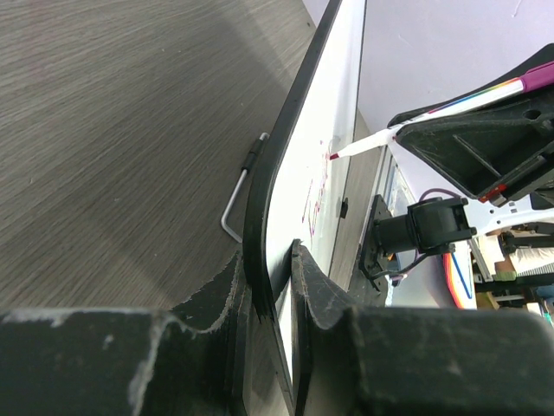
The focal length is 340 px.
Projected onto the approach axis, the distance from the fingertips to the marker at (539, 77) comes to 12 cm.
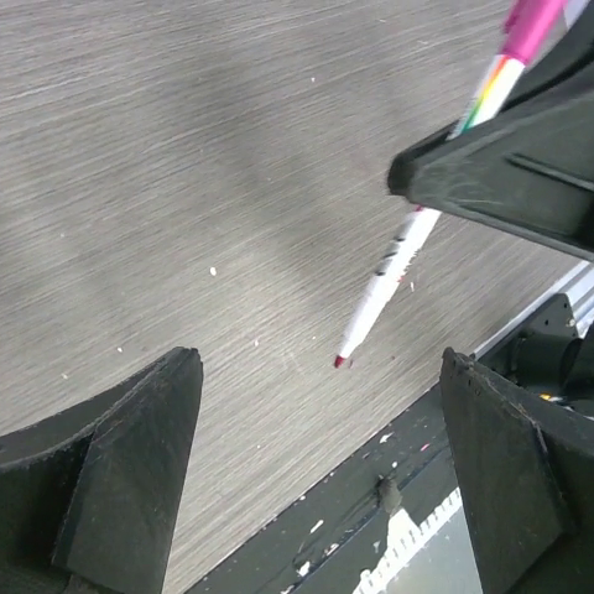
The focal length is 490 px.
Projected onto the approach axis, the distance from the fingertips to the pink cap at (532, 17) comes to 8 cm.
